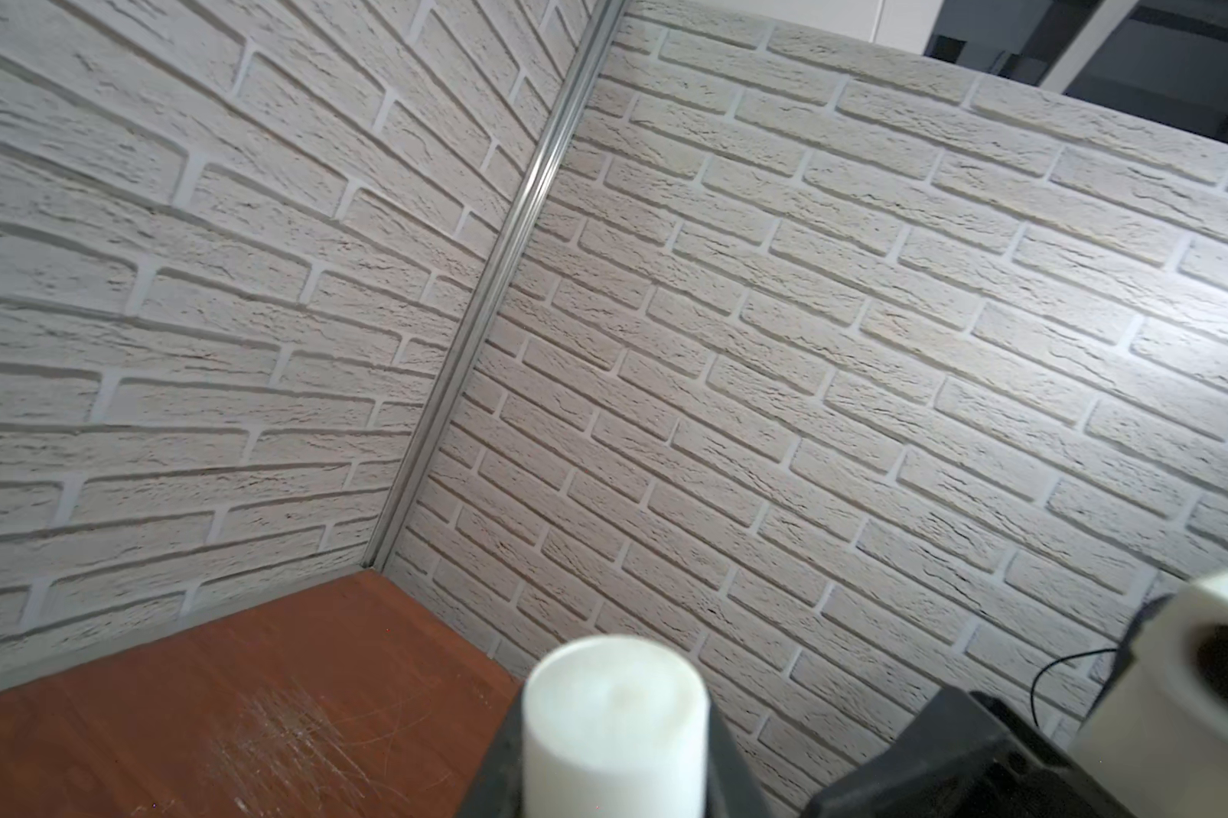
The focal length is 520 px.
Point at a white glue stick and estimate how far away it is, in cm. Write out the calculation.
Pixel: (617, 731)
Edges: (521, 740), (708, 745)
Size in the image = √((708 − 521)² + (745 − 740)²) = 187 px
Physical size ≈ 2.5 cm
Depth = focal length × physical size / size in the image = 520 × 2.5 / 187 = 7.0 cm
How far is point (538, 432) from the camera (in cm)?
79.5
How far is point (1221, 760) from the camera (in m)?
0.128
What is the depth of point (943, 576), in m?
0.631
